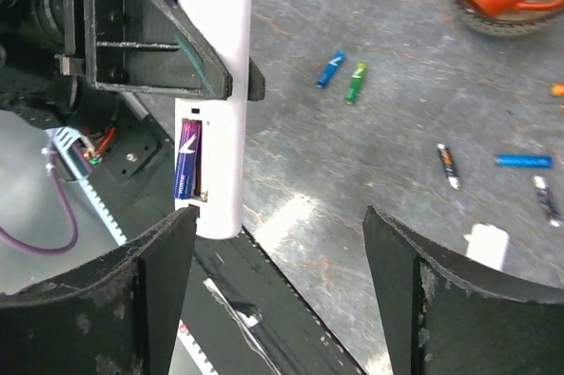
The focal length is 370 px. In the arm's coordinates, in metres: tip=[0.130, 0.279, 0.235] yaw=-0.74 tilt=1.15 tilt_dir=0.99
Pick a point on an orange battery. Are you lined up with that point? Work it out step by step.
Orange battery: at (563, 89)
Where the gripper would land, going straight down: (355, 242)
Gap right in the picture ≈ 0.188 m
Gap up in the picture ≈ 0.124 m
Picture right, in the arm's axes = (cos(yaw), sin(yaw)) = (cos(-0.74), sin(-0.74)) = (0.738, -0.674)
Picture up, in the arm's axes = (-sin(yaw), cos(yaw)) = (0.674, 0.738)
Move = gap right · picture right + gap up · picture up = 0.188 · (0.738, -0.674) + 0.124 · (0.674, 0.738) = (0.222, -0.035) m
Goal = tip + move = (0.130, 0.279) + (0.222, -0.035) = (0.352, 0.244) m
Distance to move = √(0.222² + (-0.035)²) = 0.225 m
Lined up (within 0.02 m)? 0.225 ≥ 0.02, so no
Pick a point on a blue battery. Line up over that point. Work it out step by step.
Blue battery: at (337, 60)
Where the gripper would land, going straight down: (355, 242)
Gap right in the picture ≈ -0.007 m
Gap up in the picture ≈ 0.187 m
Picture right, in the arm's axes = (cos(yaw), sin(yaw)) = (cos(-0.74), sin(-0.74)) = (0.738, -0.674)
Picture up, in the arm's axes = (-sin(yaw), cos(yaw)) = (0.674, 0.738)
Move = gap right · picture right + gap up · picture up = -0.007 · (0.738, -0.674) + 0.187 · (0.674, 0.738) = (0.121, 0.143) m
Goal = tip + move = (0.130, 0.279) + (0.121, 0.143) = (0.251, 0.422) m
Distance to move = √(0.121² + 0.143²) = 0.187 m
Lined up before moving (within 0.02 m)? 0.187 ≥ 0.02, so no
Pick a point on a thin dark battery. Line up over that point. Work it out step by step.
Thin dark battery: at (544, 194)
Where the gripper would land, going straight down: (355, 242)
Gap right in the picture ≈ 0.162 m
Gap up in the picture ≈ 0.036 m
Picture right, in the arm's axes = (cos(yaw), sin(yaw)) = (cos(-0.74), sin(-0.74)) = (0.738, -0.674)
Picture up, in the arm's axes = (-sin(yaw), cos(yaw)) = (0.674, 0.738)
Move = gap right · picture right + gap up · picture up = 0.162 · (0.738, -0.674) + 0.036 · (0.674, 0.738) = (0.144, -0.083) m
Goal = tip + move = (0.130, 0.279) + (0.144, -0.083) = (0.274, 0.196) m
Distance to move = √(0.144² + (-0.083)²) = 0.166 m
Lined up before moving (within 0.02 m)? 0.166 ≥ 0.02, so no
